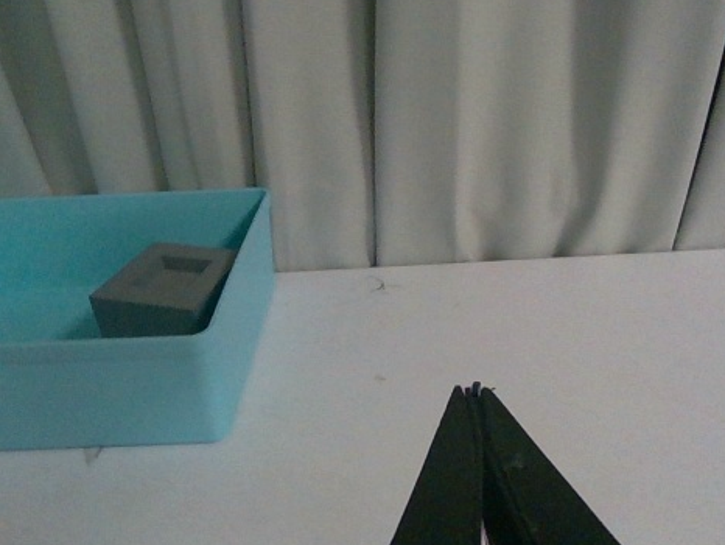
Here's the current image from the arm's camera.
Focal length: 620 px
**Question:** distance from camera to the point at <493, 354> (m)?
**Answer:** 0.528 m

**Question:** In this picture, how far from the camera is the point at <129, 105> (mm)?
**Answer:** 565 mm

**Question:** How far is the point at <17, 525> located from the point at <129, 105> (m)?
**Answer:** 0.349 m

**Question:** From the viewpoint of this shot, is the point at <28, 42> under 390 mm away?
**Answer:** no

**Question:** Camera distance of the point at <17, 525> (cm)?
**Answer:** 41.0 cm

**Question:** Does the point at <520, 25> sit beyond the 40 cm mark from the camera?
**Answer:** yes

